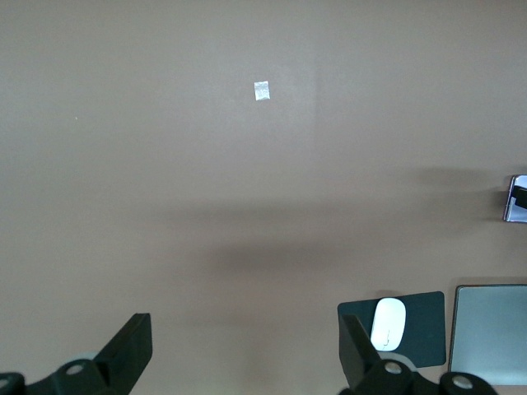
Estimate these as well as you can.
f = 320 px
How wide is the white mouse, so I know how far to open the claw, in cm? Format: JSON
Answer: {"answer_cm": 6.1}
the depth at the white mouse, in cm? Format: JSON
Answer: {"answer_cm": 61.0}
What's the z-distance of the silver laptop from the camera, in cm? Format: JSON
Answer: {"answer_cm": 61.9}
